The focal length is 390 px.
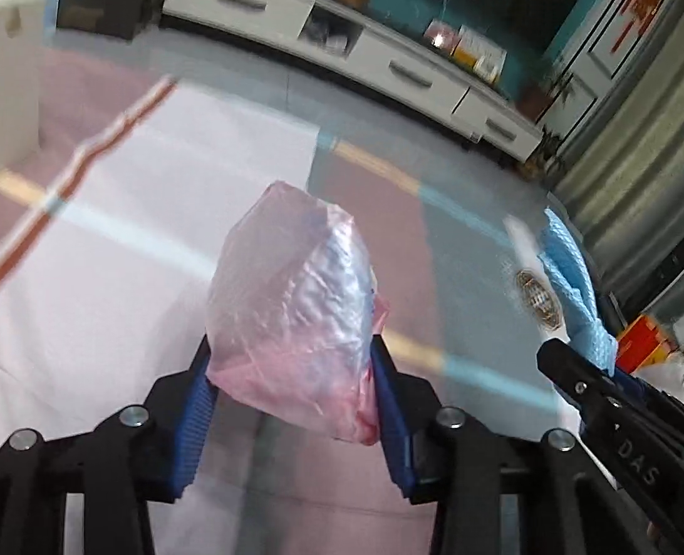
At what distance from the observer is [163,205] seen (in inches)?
8.72

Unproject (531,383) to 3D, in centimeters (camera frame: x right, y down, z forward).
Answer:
(17.0, 9.5, 30.4)

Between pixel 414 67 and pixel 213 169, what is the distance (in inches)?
63.41

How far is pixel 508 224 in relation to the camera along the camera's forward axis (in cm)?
48.3

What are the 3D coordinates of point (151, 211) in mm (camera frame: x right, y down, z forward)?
(-116, -40, 214)

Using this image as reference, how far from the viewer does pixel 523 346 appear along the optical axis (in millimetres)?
330

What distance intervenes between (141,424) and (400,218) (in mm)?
306

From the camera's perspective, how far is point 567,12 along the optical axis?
1502mm

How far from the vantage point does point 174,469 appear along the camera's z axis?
0.209 feet

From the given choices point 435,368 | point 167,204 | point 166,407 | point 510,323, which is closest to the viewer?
point 166,407

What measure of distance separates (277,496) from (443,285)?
0.221 m

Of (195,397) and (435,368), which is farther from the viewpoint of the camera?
(435,368)

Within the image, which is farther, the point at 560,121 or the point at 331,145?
the point at 560,121

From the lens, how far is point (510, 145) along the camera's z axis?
6.290ft

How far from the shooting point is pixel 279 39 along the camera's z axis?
1389mm

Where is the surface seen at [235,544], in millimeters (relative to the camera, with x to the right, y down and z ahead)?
(-41, 118, 134)

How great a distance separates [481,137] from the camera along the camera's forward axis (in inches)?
73.75

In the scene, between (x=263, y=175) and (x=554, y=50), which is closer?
(x=263, y=175)

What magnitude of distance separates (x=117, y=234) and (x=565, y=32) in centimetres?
246.5

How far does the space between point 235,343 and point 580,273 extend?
6.66 inches

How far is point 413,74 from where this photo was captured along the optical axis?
1.577 meters

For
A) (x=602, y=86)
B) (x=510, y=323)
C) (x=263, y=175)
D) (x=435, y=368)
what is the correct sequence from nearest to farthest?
1. (x=435, y=368)
2. (x=263, y=175)
3. (x=510, y=323)
4. (x=602, y=86)

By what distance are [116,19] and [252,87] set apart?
0.622 m
